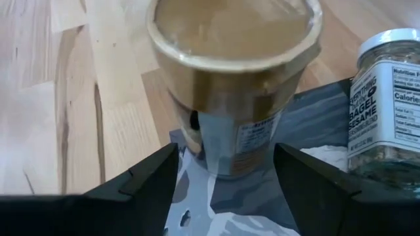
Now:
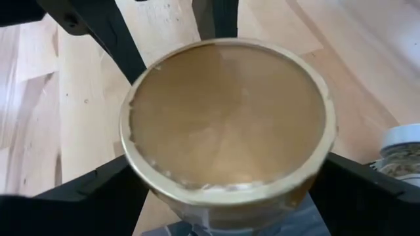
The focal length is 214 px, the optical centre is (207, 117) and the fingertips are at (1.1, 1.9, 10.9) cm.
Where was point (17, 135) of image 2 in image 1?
[59, 72]
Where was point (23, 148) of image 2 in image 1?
[66, 80]
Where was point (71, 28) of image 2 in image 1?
out of view
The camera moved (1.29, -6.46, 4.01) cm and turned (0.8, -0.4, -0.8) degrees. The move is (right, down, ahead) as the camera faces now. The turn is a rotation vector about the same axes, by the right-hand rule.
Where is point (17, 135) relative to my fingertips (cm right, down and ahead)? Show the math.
Match in image 1: (59, 72)
Lens distortion: small
Without the rotation = (59, 72) rotated by (-0.8, 0.4, 0.8) degrees = (62, 73)
Shift in y = 73 - 135 = -62 px
Pixels from centre = 73 - 117 = -44 px
Depth = (focal length · move down - pixels from centre · move ahead) / shift = (214 · (-6.46) - (-44) · 4.01) / (-62) = (-1382.44 - (-176.44)) / (-62) = -1206 / (-62) = 19.5 cm
Right of the camera ≈ -17.5 cm
Down from the camera ≈ 1.6 cm
From the fingertips = (right, down, depth) - fingertips = (-17.5, 1.6, 19.5) - (1.1, 1.9, 10.9) = (-18.6, -0.3, 8.6) cm
Would closing now pinch that exact spot? no
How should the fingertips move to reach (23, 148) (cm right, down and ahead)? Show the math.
Match in image 1: (66, 80)
Lens distortion: small
Without the rotation = (66, 80) rotated by (-0.8, 0.4, 0.8) degrees = (69, 81)
Shift in y = 81 - 148 = -67 px
Pixels from centre = 81 - 117 = -36 px
Depth = (focal length · move down - pixels from centre · move ahead) / shift = (214 · (-6.46) - (-36) · 4.01) / (-67) = (-1382.44 - (-144.36)) / (-67) = -1238.08 / (-67) = 18.5 cm
Right of the camera = (x - centre x) · depth / focal length = (23 - 207) · 18.5 / 214 = -15.9 cm
Down from the camera = (y - centre y) · depth / focal length = (148 - 117) · 18.5 / 214 = 2.7 cm
From the fingertips = (right, down, depth) - fingertips = (-15.9, 2.7, 18.5) - (1.1, 1.9, 10.9) = (-17.0, 0.8, 7.6) cm
Would closing now pinch that exact spot? no
